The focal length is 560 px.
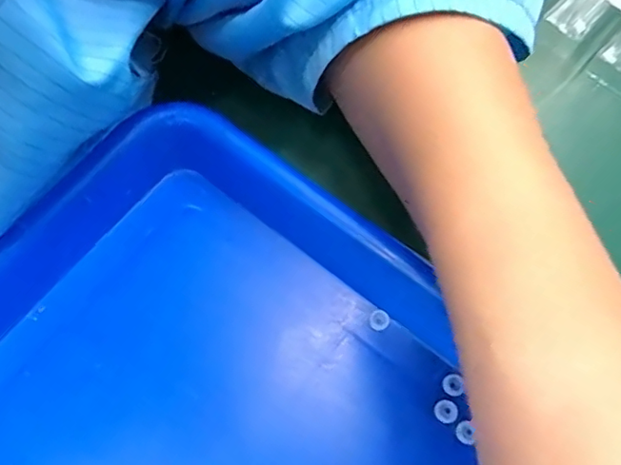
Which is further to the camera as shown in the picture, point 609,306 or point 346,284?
point 346,284

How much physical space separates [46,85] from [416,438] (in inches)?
6.90

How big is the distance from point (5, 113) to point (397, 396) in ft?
0.550

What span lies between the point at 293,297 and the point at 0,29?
0.142 m

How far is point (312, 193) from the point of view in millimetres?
217

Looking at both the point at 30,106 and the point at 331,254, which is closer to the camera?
the point at 30,106

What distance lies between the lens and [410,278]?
8.24 inches

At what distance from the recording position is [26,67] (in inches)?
6.00

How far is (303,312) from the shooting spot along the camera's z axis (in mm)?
229

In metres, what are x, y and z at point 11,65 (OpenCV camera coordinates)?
(-0.084, -0.047, 0.150)

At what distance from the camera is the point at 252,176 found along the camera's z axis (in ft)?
0.742

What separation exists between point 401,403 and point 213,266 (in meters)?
0.092

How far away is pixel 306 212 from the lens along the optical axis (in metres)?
0.222

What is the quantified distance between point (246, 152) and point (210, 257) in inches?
1.88

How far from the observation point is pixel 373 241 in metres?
0.213

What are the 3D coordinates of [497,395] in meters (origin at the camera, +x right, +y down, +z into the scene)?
(0.043, 0.038, 0.134)

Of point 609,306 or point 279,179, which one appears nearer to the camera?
point 609,306

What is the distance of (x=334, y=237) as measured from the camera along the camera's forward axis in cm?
22.0

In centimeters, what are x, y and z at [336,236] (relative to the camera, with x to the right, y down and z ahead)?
(1.0, 0.1, 22.0)

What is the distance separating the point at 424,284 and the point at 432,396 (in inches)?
1.71

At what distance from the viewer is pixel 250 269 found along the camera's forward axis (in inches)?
9.25
